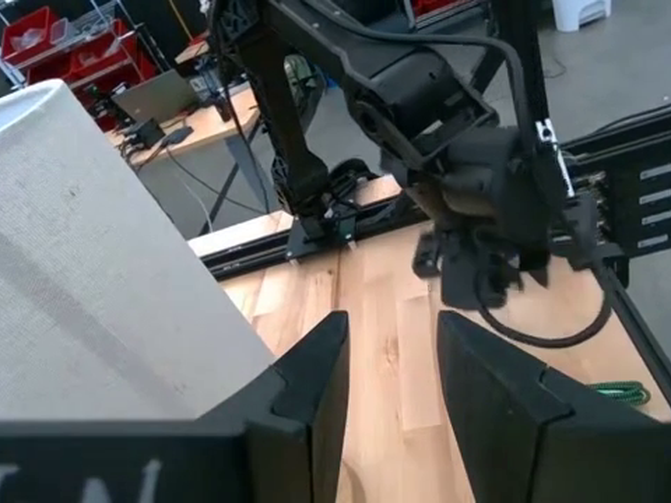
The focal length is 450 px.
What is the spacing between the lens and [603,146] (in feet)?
2.312

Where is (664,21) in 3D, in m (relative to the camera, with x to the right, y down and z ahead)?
(2.243, -1.567, 2.970)

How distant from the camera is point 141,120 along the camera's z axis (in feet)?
7.682

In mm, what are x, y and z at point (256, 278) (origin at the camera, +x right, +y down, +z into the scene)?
(-140, 49, 814)

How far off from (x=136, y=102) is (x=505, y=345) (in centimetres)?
259.6

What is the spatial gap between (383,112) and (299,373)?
0.298 metres

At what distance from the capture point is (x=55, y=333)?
0.624 feet

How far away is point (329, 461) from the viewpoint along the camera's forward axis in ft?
0.253

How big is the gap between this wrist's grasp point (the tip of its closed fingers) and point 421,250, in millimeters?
320

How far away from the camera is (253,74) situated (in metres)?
0.525

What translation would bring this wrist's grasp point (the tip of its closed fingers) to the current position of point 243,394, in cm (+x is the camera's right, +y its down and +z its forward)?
(-2.8, 0.1, -4.2)

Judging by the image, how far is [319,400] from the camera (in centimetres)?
6.5

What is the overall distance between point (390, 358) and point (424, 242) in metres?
0.202

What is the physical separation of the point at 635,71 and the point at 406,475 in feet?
9.981

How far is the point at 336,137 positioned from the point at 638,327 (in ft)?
9.772

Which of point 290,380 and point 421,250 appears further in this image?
point 421,250

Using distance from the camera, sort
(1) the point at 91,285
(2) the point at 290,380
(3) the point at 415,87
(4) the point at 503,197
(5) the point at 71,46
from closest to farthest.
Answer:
(2) the point at 290,380 → (1) the point at 91,285 → (4) the point at 503,197 → (3) the point at 415,87 → (5) the point at 71,46

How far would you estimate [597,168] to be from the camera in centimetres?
67.6

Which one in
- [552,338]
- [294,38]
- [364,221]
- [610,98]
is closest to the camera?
[294,38]

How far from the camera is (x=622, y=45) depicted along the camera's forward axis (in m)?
2.924

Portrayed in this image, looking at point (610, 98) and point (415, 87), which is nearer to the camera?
point (415, 87)

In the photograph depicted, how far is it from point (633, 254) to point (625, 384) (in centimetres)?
41.1

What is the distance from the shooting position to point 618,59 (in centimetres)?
280.0

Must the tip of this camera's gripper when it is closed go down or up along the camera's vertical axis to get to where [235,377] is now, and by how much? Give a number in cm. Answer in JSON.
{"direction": "down", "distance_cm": 5.8}

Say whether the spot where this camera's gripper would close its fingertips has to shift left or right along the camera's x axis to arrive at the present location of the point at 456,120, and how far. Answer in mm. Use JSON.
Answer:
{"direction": "right", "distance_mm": 80}

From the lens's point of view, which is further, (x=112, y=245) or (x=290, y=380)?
(x=112, y=245)

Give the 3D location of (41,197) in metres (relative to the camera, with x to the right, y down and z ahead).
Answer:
(-0.115, -0.021, 0.181)
